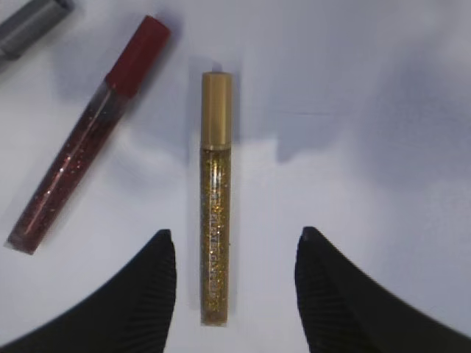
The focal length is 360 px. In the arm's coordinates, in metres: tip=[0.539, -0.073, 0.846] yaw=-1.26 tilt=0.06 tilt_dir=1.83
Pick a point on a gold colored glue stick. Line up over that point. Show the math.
Gold colored glue stick: pixel (216, 121)
Going straight down, the gripper lands at: (238, 168)
Gap right in the picture ≈ -0.009 m
Gap up in the picture ≈ 0.026 m
Picture right, in the arm's axes = (cos(yaw), sin(yaw)) = (cos(-1.26), sin(-1.26)) = (0.306, -0.952)
Picture up, in the arm's axes = (-sin(yaw), cos(yaw)) = (0.952, 0.306)
Move = gap right × picture right + gap up × picture up = -0.009 × (0.306, -0.952) + 0.026 × (0.952, 0.306) = (0.022, 0.017) m
New position = tip + move = (0.539, -0.073) + (0.022, 0.017) = (0.561, -0.056) m
Distance to move = √(0.022² + 0.017²) = 0.028 m
Already lined up (within 0.02 m)? 0.028 ≥ 0.02, so no
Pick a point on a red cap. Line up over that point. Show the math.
Red cap: pixel (148, 42)
Going straight down, the gripper lands at: (238, 168)
Gap right in the picture ≈ -0.037 m
Gap up in the picture ≈ 0.057 m
Picture right, in the arm's axes = (cos(yaw), sin(yaw)) = (cos(-1.26), sin(-1.26)) = (0.306, -0.952)
Picture up, in the arm's axes = (-sin(yaw), cos(yaw)) = (0.952, 0.306)
Move = gap right × picture right + gap up × picture up = -0.037 × (0.306, -0.952) + 0.057 × (0.952, 0.306) = (0.043, 0.053) m
New position = tip + move = (0.539, -0.073) + (0.043, 0.053) = (0.582, -0.020) m
Distance to move = √(0.043² + 0.053²) = 0.068 m
Already lined up (within 0.02 m)? 0.068 ≥ 0.02, so no
